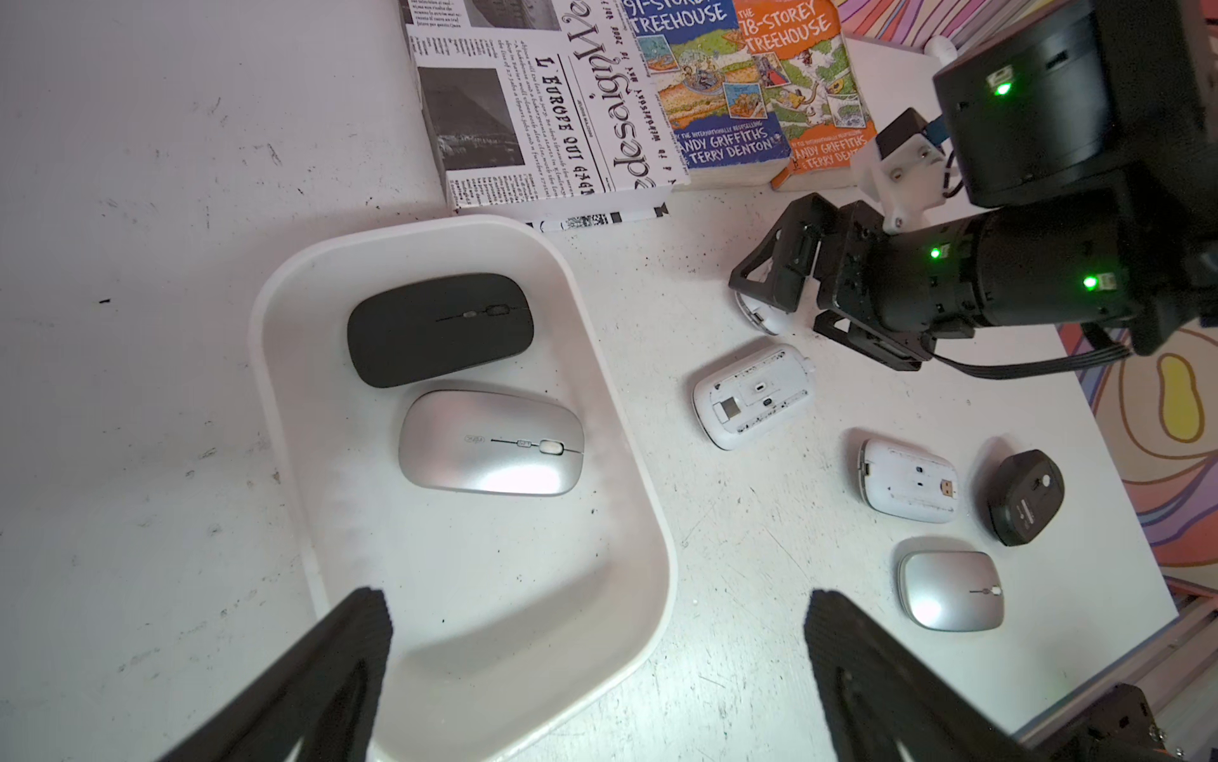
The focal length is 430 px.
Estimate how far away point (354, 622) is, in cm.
8.1
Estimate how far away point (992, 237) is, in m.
0.211
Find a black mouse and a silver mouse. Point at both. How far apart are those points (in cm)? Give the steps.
Black mouse: at (429, 329), depth ≈ 26.6 cm
Silver mouse: at (479, 440), depth ≈ 25.3 cm
Gap in the image plane ≈ 7.2 cm
Depth gap = 26.6 - 25.3 = 1.3 cm
Total distance = √(gap in the image plane² + depth gap²) = √(7.2² + 1.3²) = 7.3 cm
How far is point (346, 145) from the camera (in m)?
0.300
